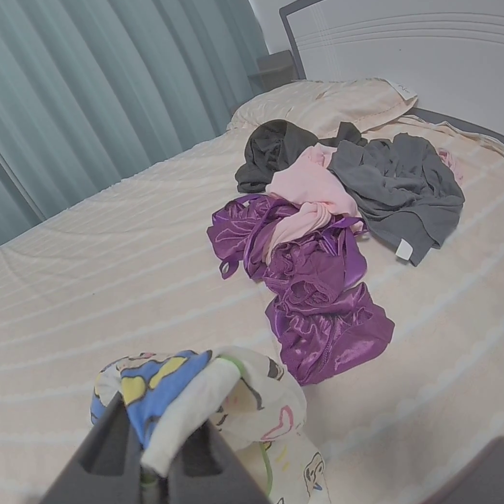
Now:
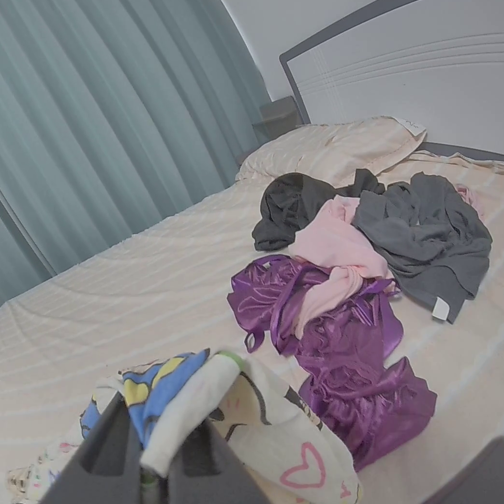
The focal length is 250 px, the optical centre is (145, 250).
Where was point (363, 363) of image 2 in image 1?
[322, 282]
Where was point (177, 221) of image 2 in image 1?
[166, 166]
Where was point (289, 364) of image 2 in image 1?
[258, 288]
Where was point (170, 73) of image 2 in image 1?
[166, 18]
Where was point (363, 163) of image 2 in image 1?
[350, 119]
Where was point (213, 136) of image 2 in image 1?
[206, 85]
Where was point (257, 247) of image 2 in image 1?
[239, 188]
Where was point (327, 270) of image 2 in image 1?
[298, 205]
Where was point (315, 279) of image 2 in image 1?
[286, 212]
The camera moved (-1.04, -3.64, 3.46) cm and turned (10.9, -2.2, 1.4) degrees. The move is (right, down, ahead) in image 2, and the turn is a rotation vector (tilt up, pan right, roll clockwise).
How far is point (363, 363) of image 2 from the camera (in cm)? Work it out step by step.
In image 1: (322, 282)
Lens distortion: too large to triangulate
Depth by eye ~ 18.5 cm
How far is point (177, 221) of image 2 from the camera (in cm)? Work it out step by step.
In image 1: (166, 166)
Lens distortion: small
Corrected for the turn = (166, 166) rotated by (-10.9, 2.2, -1.4) degrees = (173, 216)
Shift in y = 216 - 221 = -5 px, too small to triangulate
Depth by eye ~ 107.3 cm
